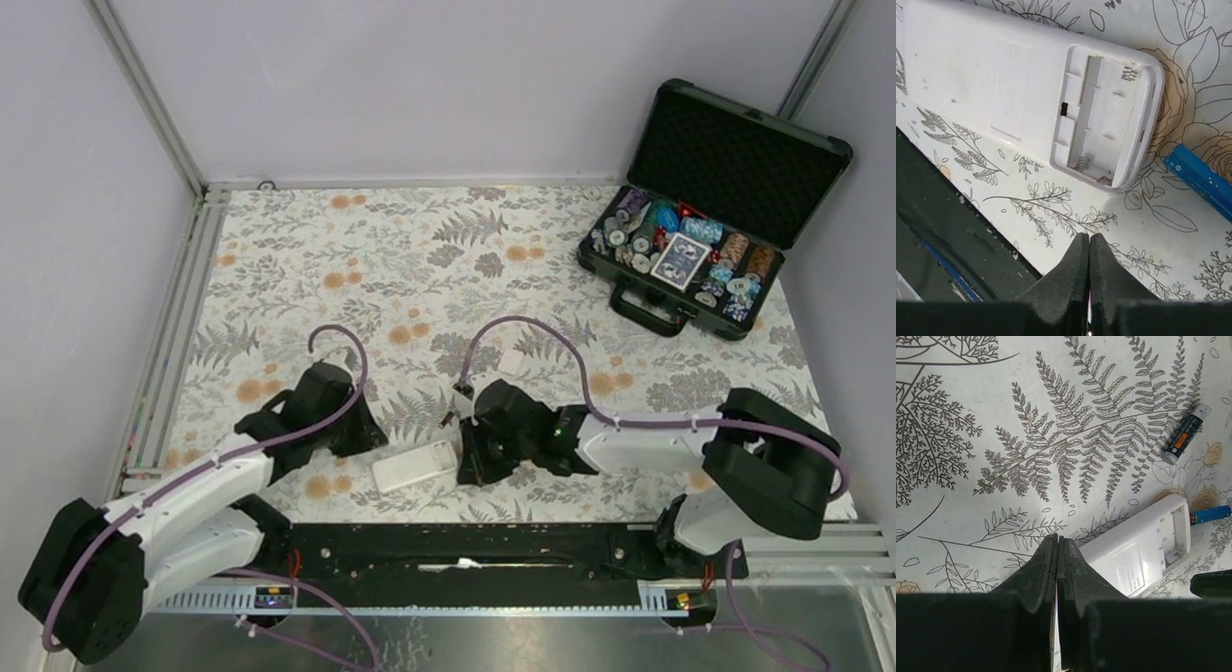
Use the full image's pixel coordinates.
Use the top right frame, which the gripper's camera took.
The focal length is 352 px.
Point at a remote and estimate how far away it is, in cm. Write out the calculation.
Pixel: (1013, 89)
Edges: (1007, 145), (1041, 25)
Size in the image = √((1041 − 1007)² + (145 − 25)²) = 125 px
Real size ≈ 5.1 cm
Distance = focal length × real size / size in the image = 352 × 5.1 / 125 = 14.4 cm
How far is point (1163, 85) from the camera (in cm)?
12.3
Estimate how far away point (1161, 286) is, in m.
0.160
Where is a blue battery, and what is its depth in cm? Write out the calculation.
Pixel: (1216, 190)
Edges: (1207, 202), (1226, 180)
Size in the image = √((1226 − 1207)² + (202 − 180)²) = 29 px
Real size ≈ 1.0 cm
Distance = focal length × real size / size in the image = 352 × 1.0 / 29 = 12.1 cm
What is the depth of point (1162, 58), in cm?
12.7
